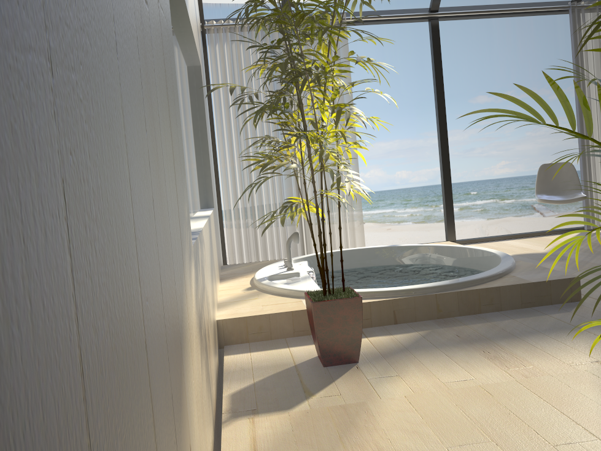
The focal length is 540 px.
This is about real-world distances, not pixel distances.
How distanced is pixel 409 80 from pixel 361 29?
195 centimetres

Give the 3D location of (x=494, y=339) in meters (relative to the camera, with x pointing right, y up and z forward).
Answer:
(0.82, -0.48, 2.32)

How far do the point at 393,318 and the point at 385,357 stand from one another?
0.46m

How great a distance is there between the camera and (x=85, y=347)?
409mm

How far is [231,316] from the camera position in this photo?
2.59 meters

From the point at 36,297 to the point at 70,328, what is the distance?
66 mm

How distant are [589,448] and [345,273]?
260 centimetres

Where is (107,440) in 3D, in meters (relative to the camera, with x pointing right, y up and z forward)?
(-0.16, -0.18, 0.45)

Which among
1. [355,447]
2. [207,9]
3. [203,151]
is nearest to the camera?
[355,447]

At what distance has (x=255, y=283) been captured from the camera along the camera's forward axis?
328cm

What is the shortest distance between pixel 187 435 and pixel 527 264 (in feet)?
8.76

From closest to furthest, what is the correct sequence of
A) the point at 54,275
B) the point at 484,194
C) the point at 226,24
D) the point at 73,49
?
the point at 54,275, the point at 73,49, the point at 226,24, the point at 484,194

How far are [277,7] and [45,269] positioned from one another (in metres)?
1.96

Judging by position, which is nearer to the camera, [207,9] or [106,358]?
[106,358]

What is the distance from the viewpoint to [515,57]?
1453cm

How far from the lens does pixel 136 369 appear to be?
60 centimetres

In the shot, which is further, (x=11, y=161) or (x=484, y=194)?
(x=484, y=194)

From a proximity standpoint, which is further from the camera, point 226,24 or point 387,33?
point 387,33

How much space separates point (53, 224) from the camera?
360 mm

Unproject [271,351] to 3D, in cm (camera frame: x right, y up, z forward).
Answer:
(-13, -55, 241)

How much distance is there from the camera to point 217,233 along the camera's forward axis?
12.4ft

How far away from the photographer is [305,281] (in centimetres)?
327

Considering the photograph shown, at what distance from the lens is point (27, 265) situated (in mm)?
310
